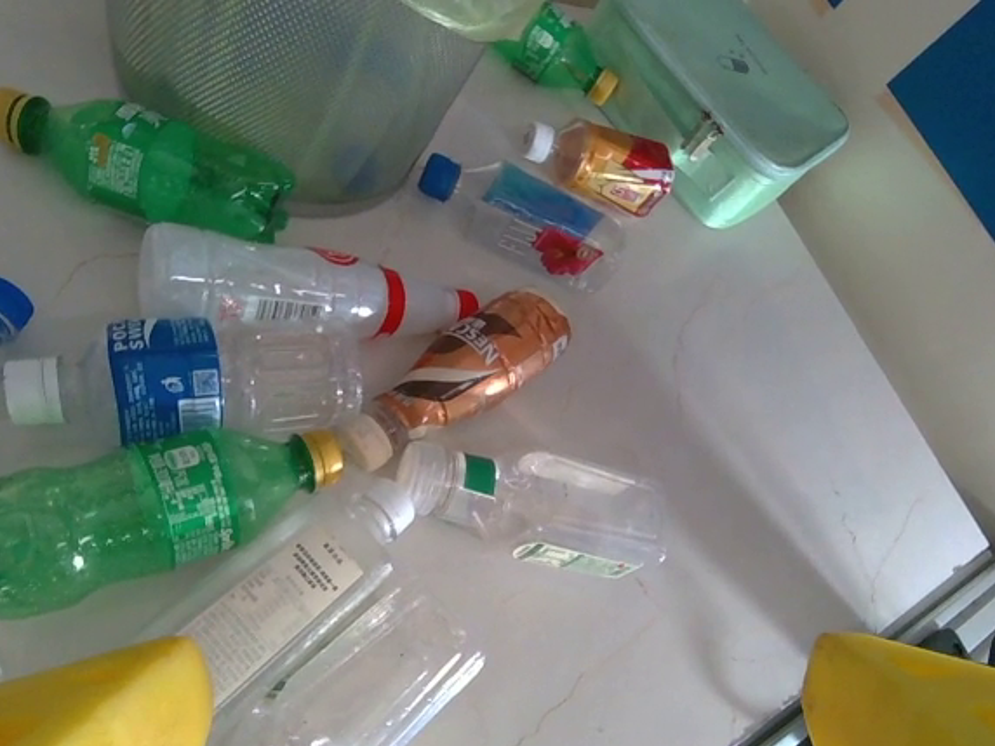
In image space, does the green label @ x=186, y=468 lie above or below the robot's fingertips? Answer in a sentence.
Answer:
In the 2D image, the green label @ x=186, y=468 is above the robot's fingertips.
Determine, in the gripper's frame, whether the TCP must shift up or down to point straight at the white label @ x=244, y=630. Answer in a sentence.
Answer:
The gripper should go down.
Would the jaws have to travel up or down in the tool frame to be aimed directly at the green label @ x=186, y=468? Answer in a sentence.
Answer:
Go down.
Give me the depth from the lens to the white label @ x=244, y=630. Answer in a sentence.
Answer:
I'd say 28.6 centimetres.
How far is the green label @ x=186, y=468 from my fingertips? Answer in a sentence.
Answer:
I'd put it at 24.8 centimetres.
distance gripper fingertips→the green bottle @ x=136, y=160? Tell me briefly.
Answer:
Around 37.5 centimetres to the green bottle @ x=136, y=160.
